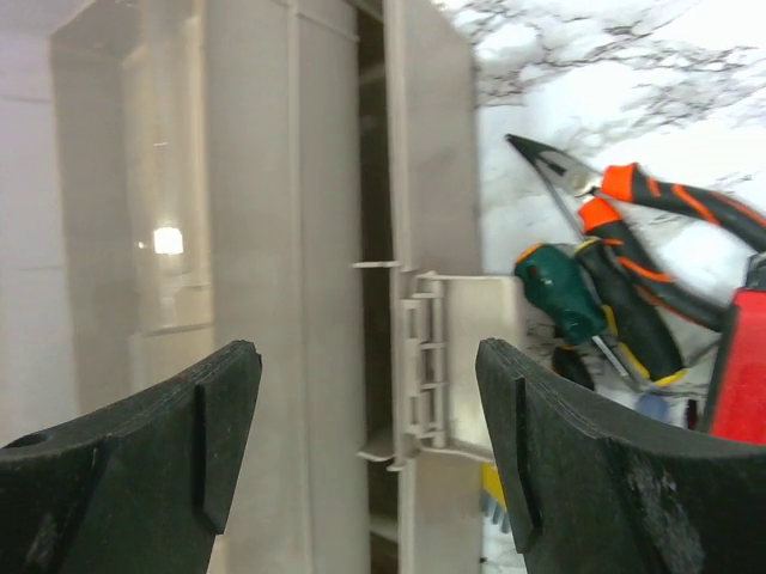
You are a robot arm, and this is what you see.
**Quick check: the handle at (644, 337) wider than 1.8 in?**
No.

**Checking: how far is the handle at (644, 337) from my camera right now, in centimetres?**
23.8

